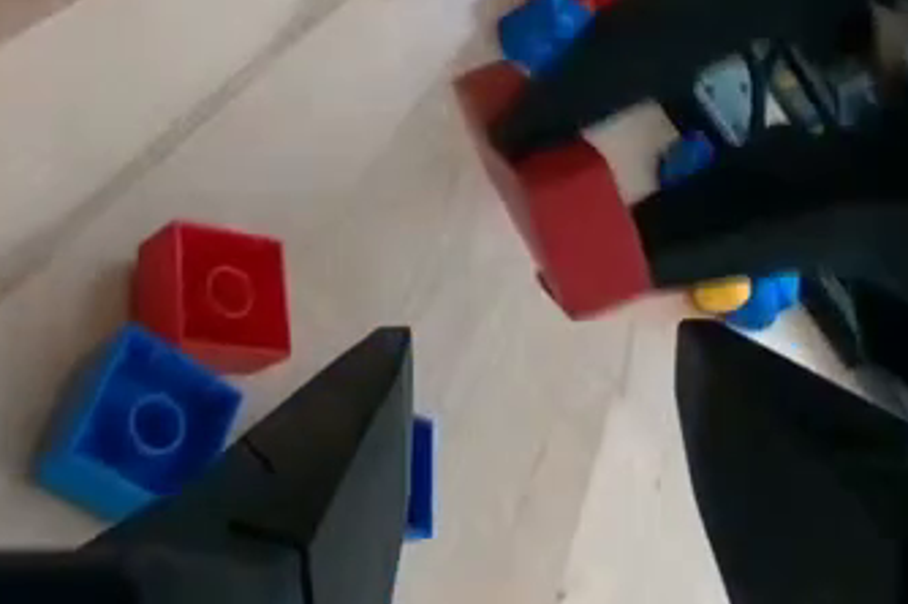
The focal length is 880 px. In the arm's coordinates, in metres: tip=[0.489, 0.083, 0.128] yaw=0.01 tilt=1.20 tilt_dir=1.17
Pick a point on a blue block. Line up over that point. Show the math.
Blue block: pixel (145, 417)
Spot straight below the gripper: (53, 566)
Gap right in the picture ≈ 0.003 m
Gap up in the picture ≈ 0.028 m
Picture right, in the arm's axes = (cos(yaw), sin(yaw)) = (cos(0.01), sin(0.01)) = (1.000, 0.010)
Picture up, in the arm's axes = (-sin(yaw), cos(yaw)) = (-0.010, 1.000)
Move = gap right × picture right + gap up × picture up = 0.003 × (1.000, 0.010) + 0.028 × (-0.010, 1.000) = (0.003, 0.028) m
New position = tip + move = (0.489, 0.083) + (0.003, 0.028) = (0.492, 0.111) m
Distance to move = √(0.003² + 0.028²) = 0.028 m
Lined up already (within 0.02 m)? 0.028 ≥ 0.02, so no
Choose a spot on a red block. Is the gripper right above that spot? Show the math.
Red block: pixel (210, 270)
Spot straight below the gripper: (53, 566)
Gap right in the picture ≈ 0.009 m
Gap up in the picture ≈ 0.067 m
Picture right, in the arm's axes = (cos(yaw), sin(yaw)) = (cos(0.01), sin(0.01)) = (1.000, 0.010)
Picture up, in the arm's axes = (-sin(yaw), cos(yaw)) = (-0.010, 1.000)
Move = gap right × picture right + gap up × picture up = 0.009 × (1.000, 0.010) + 0.067 × (-0.010, 1.000) = (0.008, 0.067) m
New position = tip + move = (0.489, 0.083) + (0.008, 0.067) = (0.497, 0.150) m
Distance to move = √(0.008² + 0.067²) = 0.067 m
Lined up (within 0.02 m)? 0.067 ≥ 0.02, so no
